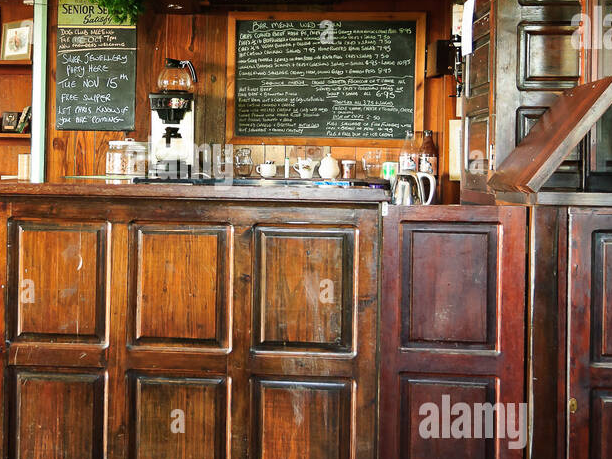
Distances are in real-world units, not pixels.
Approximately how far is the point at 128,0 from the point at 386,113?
178cm

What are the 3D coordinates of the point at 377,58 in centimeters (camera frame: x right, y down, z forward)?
(42, -103, 521)

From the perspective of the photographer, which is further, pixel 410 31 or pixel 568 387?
pixel 410 31

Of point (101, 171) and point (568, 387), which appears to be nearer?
point (568, 387)

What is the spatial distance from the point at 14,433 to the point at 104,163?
279 cm

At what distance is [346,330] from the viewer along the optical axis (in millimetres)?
2861

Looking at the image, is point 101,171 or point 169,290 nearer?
point 169,290

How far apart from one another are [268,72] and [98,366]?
2.85 m

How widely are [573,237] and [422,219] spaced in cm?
49

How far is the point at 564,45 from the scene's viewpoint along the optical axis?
3.54m

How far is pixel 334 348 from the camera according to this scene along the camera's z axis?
2855mm

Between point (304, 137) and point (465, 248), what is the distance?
2.47 metres

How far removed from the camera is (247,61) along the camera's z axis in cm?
522

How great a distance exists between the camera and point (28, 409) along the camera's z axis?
280 cm

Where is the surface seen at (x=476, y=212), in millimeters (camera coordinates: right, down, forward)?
(551, -59, 2911)

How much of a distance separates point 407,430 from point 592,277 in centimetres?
78

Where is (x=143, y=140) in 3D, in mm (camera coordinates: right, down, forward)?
(-1044, -574, 5333)

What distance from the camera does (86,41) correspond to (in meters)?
5.33

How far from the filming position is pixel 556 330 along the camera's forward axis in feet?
9.59

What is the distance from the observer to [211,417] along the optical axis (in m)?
2.82

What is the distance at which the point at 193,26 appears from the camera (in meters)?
5.24
